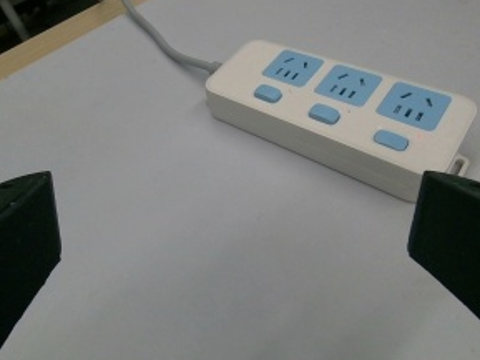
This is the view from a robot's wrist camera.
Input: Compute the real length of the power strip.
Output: 0.166 metres
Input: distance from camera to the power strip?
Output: 0.217 metres
